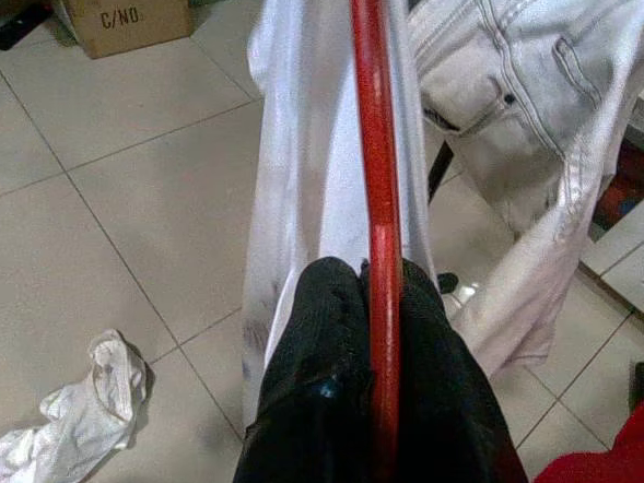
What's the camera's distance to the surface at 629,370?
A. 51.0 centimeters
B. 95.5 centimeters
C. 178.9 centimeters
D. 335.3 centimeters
B. 95.5 centimeters
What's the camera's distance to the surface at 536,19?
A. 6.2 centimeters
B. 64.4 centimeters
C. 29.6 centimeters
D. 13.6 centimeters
C. 29.6 centimeters
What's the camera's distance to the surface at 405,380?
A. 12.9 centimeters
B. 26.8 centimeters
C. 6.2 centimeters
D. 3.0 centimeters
C. 6.2 centimeters
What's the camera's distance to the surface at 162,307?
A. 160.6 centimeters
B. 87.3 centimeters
B. 87.3 centimeters
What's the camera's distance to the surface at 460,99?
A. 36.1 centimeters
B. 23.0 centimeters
A. 36.1 centimeters
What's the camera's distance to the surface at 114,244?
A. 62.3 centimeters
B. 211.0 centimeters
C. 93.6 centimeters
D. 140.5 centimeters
C. 93.6 centimeters
